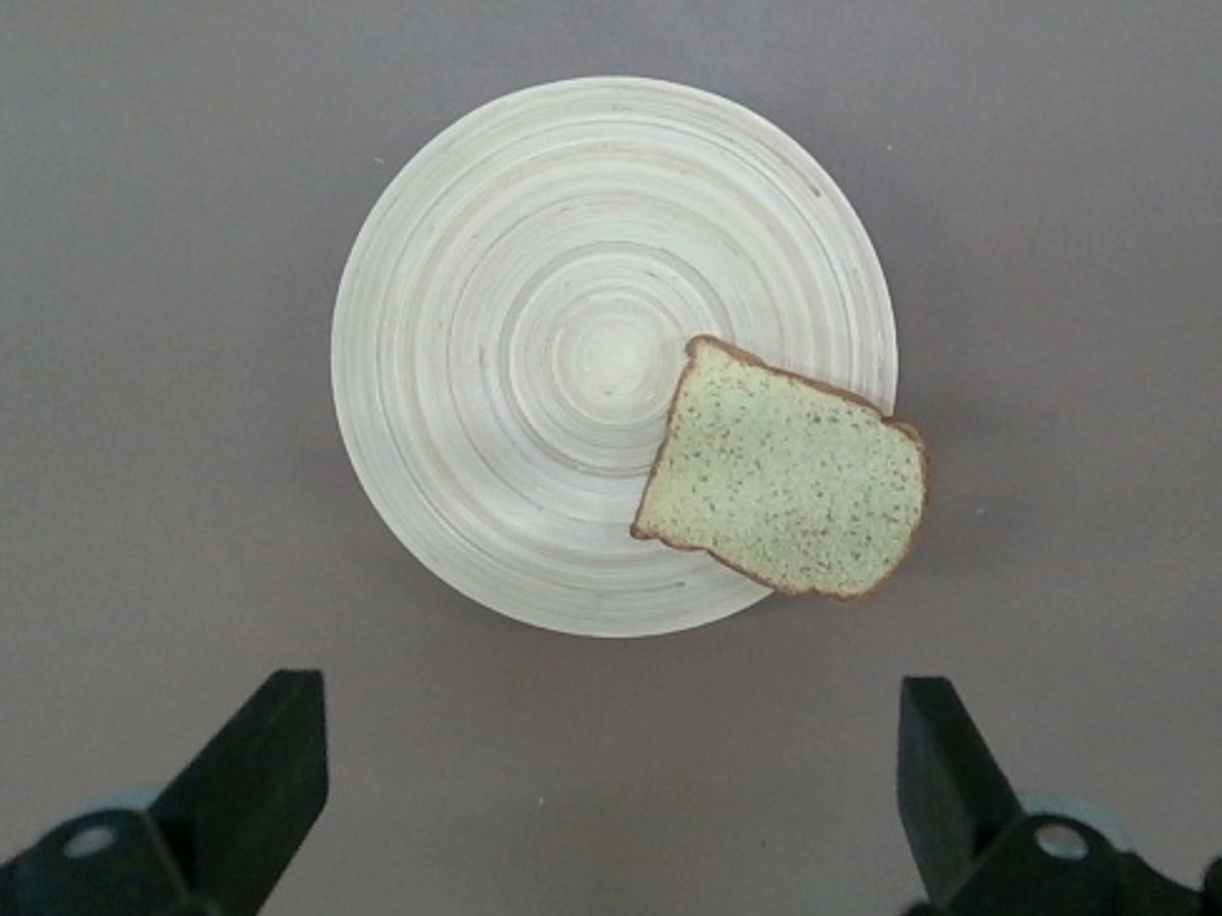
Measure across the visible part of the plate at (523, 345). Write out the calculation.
Actual size ≈ 30.5 cm
Edges: (447, 581), (759, 119)
Size in the image = √((759 - 447)² + (581 - 119)²) = 557 px
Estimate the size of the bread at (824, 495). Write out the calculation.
Actual size ≈ 14.0 cm
Edges: (665, 434), (918, 532)
Size in the image = √((918 - 665)² + (532 - 434)²) = 271 px
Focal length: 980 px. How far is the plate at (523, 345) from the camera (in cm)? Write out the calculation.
Depth = focal length × actual size / size in the image = 980 × 30.5 / 557 = 53.7 cm
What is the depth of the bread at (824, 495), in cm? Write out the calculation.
Depth = focal length × actual size / size in the image = 980 × 14.0 / 271 = 50.6 cm
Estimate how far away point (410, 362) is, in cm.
53.6
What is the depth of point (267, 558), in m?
0.565
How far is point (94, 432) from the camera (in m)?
0.556
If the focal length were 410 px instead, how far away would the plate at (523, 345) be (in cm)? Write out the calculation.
Depth = focal length × actual size / size in the image = 410 × 30.5 / 557 = 22.5 cm
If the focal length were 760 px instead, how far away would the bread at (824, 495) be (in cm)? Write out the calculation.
Depth = focal length × actual size / size in the image = 760 × 14.0 / 271 = 39.3 cm
